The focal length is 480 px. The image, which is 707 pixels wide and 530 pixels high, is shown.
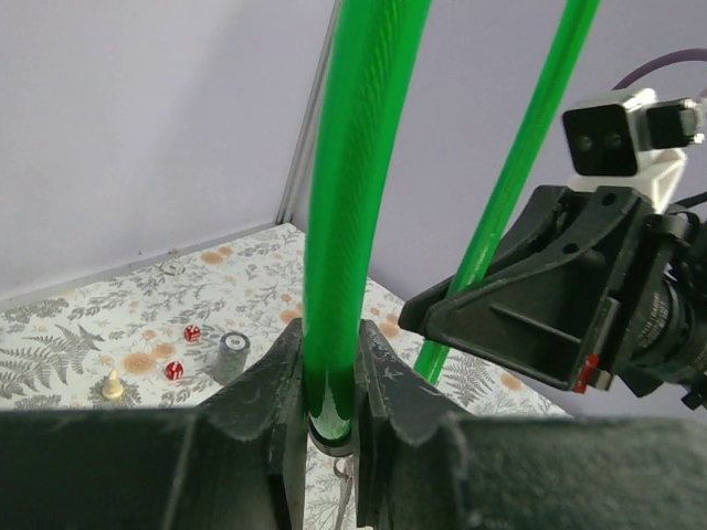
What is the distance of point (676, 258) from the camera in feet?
0.896

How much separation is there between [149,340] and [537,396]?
0.656m

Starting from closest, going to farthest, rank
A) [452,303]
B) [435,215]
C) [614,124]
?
[452,303]
[614,124]
[435,215]

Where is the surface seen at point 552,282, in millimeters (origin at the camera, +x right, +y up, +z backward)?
(95, -8, -227)

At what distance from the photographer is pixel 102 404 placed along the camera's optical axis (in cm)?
56.6

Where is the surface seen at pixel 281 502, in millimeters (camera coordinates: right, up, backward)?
(-10, -32, -63)

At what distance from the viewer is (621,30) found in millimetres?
663

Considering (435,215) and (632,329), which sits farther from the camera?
(435,215)

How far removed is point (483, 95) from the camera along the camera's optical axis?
31.31 inches

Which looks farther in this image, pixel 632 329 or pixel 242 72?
pixel 242 72

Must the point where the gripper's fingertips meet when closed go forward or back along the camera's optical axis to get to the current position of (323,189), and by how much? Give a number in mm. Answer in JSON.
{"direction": "back", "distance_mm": 66}

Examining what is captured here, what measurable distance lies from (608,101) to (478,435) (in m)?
0.271

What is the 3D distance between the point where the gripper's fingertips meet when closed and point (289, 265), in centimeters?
80.9

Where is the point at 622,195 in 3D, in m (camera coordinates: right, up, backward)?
(0.128, 0.033, -0.227)

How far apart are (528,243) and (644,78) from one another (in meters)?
0.574

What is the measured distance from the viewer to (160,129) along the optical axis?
72.2cm

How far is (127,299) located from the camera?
0.727m

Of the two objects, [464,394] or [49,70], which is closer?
[49,70]

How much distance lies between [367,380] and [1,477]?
0.069 m

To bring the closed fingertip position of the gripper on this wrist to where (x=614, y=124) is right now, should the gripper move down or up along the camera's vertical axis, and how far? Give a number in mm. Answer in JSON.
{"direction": "up", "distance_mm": 94}

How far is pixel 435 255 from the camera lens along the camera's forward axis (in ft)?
3.062

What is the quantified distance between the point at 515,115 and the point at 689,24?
242 millimetres

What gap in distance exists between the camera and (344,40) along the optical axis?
0.071 metres

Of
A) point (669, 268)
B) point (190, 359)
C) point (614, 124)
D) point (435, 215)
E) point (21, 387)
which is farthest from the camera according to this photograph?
point (435, 215)

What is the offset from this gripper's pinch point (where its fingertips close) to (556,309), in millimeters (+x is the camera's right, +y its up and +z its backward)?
(103, -1, -81)

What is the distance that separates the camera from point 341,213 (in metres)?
0.084

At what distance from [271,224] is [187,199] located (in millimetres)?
268
